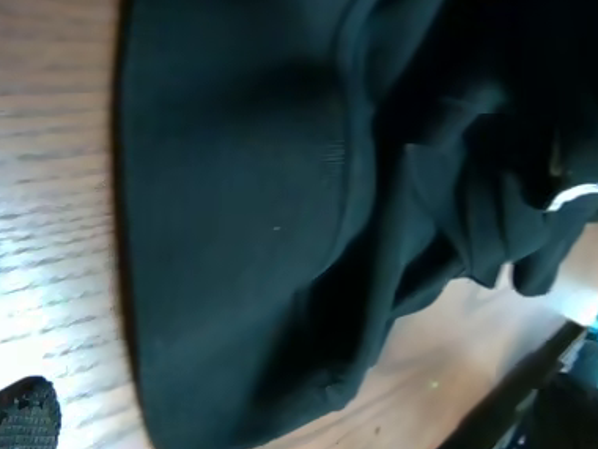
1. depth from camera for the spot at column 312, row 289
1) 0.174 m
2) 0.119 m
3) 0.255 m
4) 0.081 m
1
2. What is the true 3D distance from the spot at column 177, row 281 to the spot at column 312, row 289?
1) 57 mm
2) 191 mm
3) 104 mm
1
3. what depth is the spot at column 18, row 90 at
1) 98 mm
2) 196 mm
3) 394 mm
1
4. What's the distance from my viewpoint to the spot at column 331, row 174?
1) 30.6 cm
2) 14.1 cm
2
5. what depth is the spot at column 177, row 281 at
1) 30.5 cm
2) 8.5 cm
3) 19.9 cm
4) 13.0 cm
4
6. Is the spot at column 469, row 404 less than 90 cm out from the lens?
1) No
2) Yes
2
